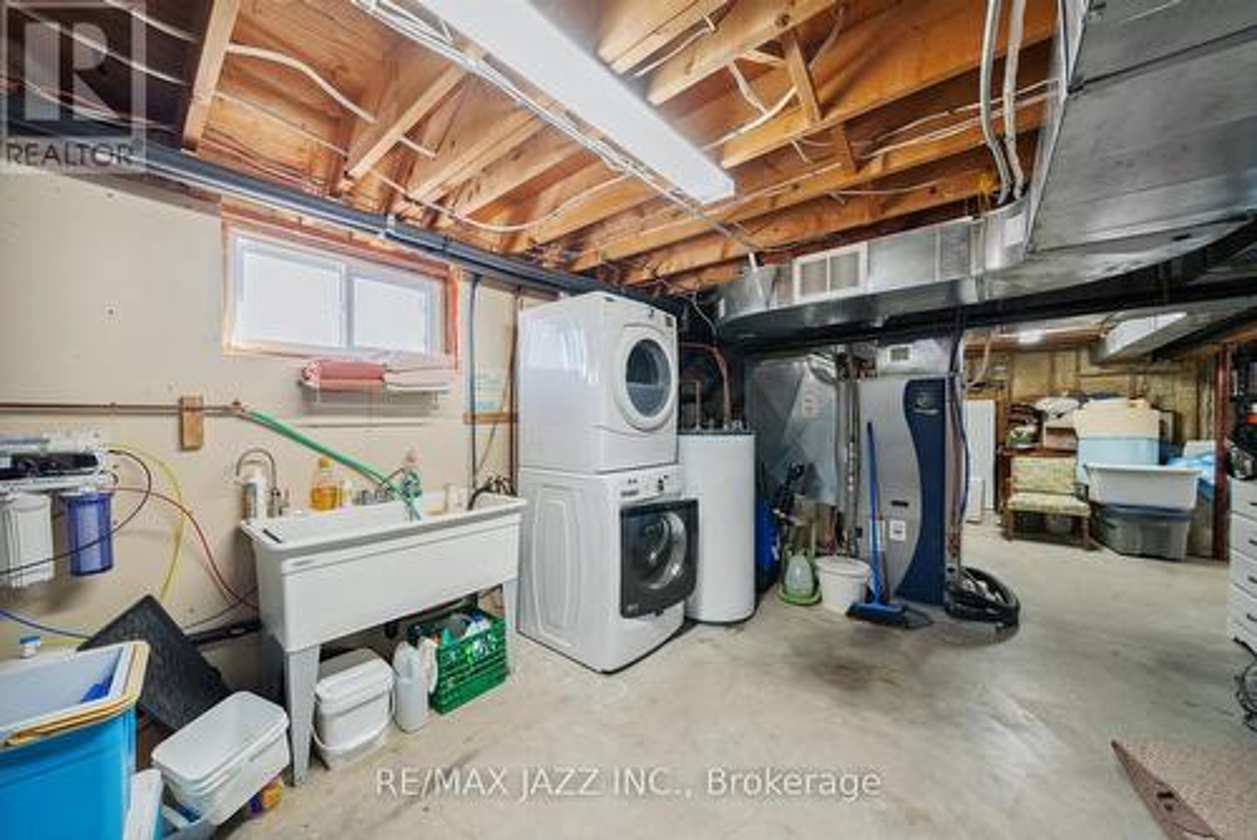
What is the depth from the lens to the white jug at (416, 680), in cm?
197.6
